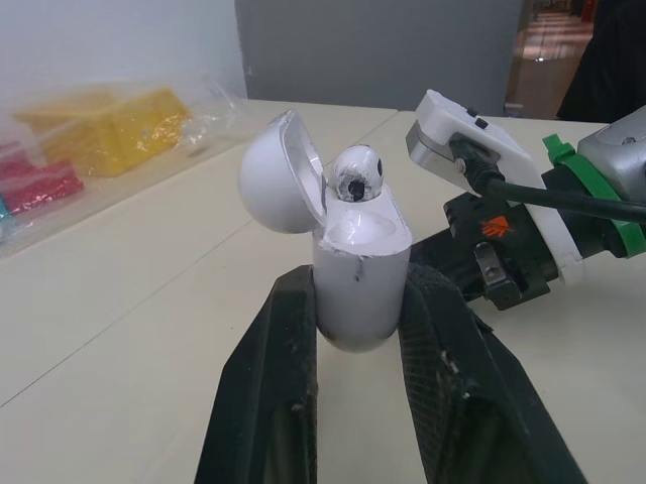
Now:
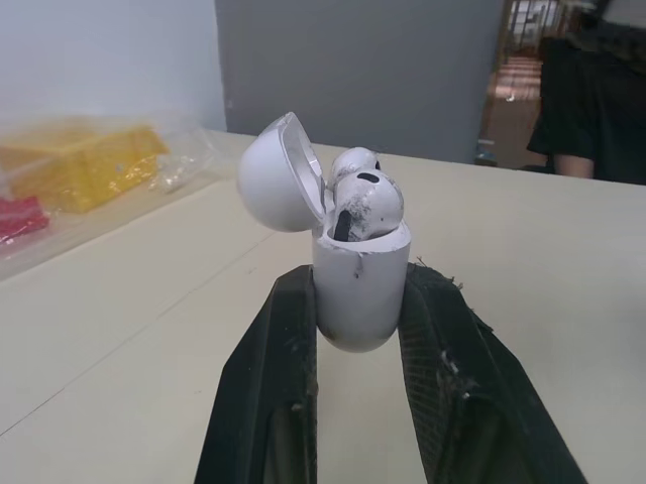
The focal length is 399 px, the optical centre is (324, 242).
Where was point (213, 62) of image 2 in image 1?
[230, 23]
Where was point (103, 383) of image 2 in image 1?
[145, 320]
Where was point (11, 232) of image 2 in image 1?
[49, 191]
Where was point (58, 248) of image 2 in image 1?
[92, 206]
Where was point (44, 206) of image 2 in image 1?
[78, 167]
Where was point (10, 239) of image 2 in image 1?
[49, 197]
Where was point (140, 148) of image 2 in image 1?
[164, 109]
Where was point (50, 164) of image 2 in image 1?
[80, 125]
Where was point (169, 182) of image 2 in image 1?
[193, 141]
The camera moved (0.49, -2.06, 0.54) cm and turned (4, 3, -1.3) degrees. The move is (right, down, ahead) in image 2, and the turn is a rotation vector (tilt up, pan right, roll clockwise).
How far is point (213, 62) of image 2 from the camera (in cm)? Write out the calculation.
Same point in image 1: (230, 23)
Lens distortion: small
With the camera's turn undone = (230, 23) rotated by (-4, -3, 1.3) degrees = (216, 53)
Disparity in y = 53 - 62 = -9 px, too small to triangulate
Depth by eye ≈ 78.7 cm
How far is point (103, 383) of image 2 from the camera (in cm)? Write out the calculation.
Same point in image 1: (145, 320)
Lens distortion: small
With the camera's turn undone = (145, 320) rotated by (-4, -3, 1.3) degrees = (114, 347)
Disparity in y = 347 - 383 = -36 px
Pixels from centre = 347 - 242 = 105 px
Depth = (focal length · move down - pixels from centre · move ahead) / disparity = (399 · (-2.06) - 105 · 0.54) / (-36) = (-821.94 - 56.7) / (-36) = -878.64 / (-36) = 24.4 cm
